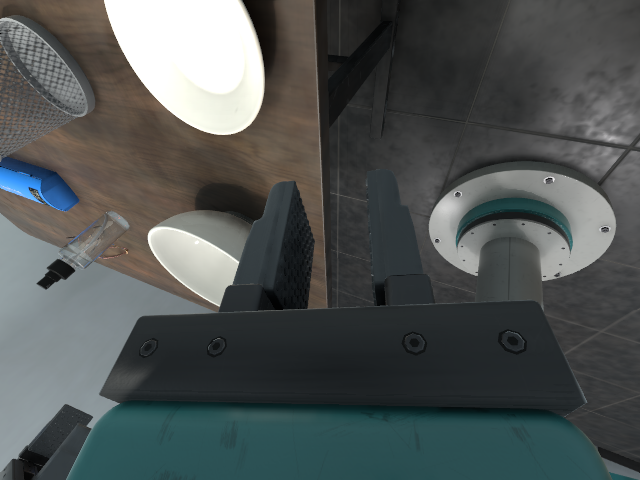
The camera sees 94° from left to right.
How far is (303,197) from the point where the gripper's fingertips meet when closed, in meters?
0.143

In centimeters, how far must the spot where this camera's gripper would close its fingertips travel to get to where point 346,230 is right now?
132.4

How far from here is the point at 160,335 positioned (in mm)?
73

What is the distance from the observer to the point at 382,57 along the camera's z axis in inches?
29.04

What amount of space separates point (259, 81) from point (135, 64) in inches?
3.87

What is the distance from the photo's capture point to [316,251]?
1.065 feet

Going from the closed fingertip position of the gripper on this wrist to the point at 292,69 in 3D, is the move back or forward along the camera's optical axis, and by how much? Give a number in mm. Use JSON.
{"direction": "forward", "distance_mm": 57}

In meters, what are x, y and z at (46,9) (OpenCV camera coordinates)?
(-0.211, -0.177, 0.230)

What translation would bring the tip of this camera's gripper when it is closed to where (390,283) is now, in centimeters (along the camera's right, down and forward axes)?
(1.0, 2.4, -5.4)

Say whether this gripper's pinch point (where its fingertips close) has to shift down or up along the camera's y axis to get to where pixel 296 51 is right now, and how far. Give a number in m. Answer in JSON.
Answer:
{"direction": "up", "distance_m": 0.100}

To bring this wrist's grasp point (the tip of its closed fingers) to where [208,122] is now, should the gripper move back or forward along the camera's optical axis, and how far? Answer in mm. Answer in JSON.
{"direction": "forward", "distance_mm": 89}

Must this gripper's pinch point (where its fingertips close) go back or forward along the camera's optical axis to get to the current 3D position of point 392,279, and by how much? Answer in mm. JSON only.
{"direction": "back", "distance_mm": 54}

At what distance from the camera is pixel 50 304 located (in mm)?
1113

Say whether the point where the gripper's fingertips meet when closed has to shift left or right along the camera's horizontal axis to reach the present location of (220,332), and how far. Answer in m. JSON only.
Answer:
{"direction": "left", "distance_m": 0.031}

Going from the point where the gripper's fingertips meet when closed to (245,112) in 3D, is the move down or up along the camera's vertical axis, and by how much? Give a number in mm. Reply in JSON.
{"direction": "up", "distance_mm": 73}

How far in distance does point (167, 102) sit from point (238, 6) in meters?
0.099

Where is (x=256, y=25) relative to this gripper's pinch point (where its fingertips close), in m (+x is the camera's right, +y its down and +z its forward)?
(-0.045, -0.114, 0.046)

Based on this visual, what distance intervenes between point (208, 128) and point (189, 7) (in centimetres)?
7.1

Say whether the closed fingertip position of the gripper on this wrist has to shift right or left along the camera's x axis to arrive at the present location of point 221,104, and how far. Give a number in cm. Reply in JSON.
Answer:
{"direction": "left", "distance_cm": 7.8}

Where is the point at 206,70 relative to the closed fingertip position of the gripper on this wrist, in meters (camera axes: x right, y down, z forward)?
(-0.085, -0.103, 0.073)
